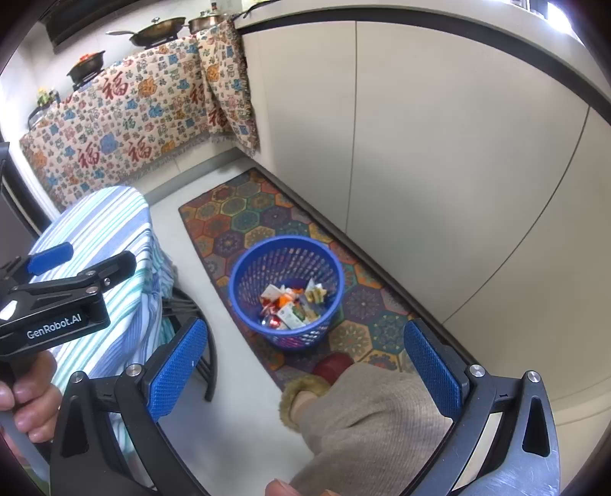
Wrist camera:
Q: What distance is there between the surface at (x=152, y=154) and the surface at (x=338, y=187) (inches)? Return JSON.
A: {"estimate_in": 36.3}
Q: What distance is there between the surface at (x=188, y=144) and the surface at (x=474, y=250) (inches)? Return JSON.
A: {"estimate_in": 49.4}
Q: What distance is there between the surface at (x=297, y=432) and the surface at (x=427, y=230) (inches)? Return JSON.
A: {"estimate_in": 24.2}
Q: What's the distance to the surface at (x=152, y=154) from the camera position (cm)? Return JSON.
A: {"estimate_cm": 90.6}
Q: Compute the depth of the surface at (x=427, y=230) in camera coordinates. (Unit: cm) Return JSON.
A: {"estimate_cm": 45.2}
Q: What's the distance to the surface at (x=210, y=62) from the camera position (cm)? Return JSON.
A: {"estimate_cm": 69.9}
